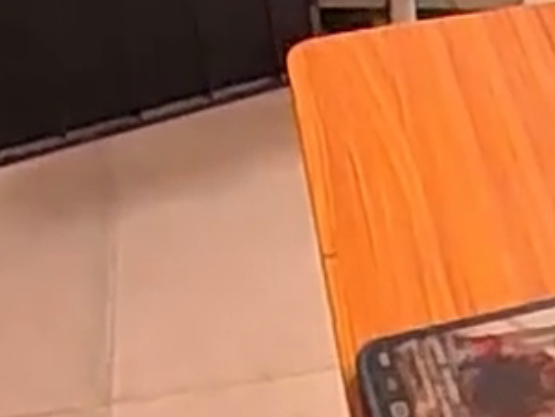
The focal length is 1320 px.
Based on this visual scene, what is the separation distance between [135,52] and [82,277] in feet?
1.135

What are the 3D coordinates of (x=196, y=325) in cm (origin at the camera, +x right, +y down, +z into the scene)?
(-9.1, 13.3, 151.8)

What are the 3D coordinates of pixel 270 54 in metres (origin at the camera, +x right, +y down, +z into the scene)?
(-0.009, -0.213, 1.824)

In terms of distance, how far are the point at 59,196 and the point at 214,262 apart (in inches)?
9.93

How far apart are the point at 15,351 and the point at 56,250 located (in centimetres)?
15.8

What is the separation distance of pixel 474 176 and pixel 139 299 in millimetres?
939

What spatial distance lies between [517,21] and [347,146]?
0.446ft

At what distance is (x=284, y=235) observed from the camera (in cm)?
155.9

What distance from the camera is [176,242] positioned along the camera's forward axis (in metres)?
1.615

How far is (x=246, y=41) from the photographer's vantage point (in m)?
1.805

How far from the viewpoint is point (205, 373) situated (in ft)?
4.813

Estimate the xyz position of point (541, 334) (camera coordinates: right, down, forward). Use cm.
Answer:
(11.2, 5.4, 55.3)

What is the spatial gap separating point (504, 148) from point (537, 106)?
0.105 ft

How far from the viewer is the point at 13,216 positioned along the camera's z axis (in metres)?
1.719

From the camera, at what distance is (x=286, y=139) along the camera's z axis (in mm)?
1676

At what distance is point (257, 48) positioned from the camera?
181.4 cm

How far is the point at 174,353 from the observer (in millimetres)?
1498

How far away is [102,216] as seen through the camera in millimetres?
1662
